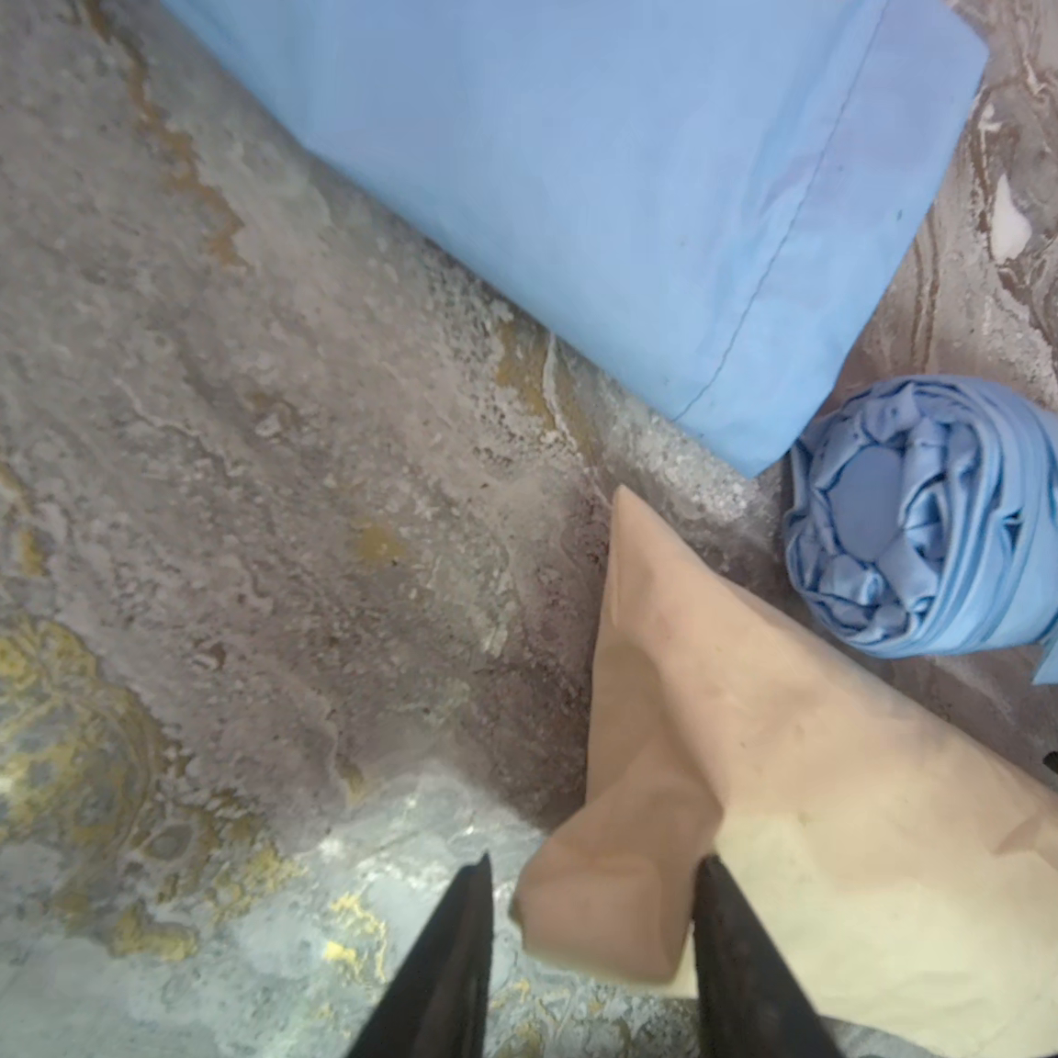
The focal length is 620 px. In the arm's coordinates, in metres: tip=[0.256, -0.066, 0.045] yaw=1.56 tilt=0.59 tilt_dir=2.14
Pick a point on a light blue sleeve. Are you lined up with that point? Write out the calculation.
Light blue sleeve: at (677, 170)
Going straight down, the gripper lands at: (594, 891)
Gap right in the picture ≈ 0.026 m
Gap up in the picture ≈ 0.105 m
Picture right, in the arm's axes = (cos(yaw), sin(yaw)) = (cos(1.56), sin(1.56)) = (0.011, 1.000)
Picture up, in the arm's axes = (-sin(yaw), cos(yaw)) = (-1.000, 0.011)
Move = gap right × picture right + gap up × picture up = 0.026 × (0.011, 1.000) + 0.105 × (-1.000, 0.011) = (-0.105, 0.027) m
Goal = tip + move = (0.256, -0.066) + (-0.105, 0.027) = (0.151, -0.039) m
Length of the move = √((-0.105)² + 0.027²) = 0.108 m
Lined up (within 0.02 m)? 0.108 ≥ 0.02, so no
